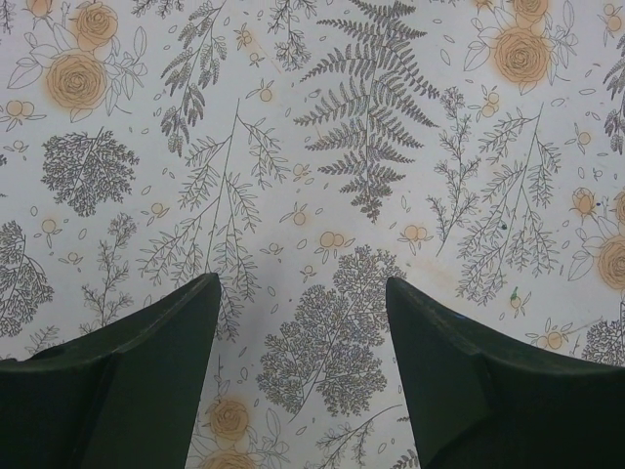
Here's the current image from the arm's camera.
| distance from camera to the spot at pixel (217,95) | 26 centimeters |
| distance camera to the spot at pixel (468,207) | 27 centimeters |
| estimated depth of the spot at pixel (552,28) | 28 centimeters |
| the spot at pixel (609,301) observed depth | 28 centimeters |
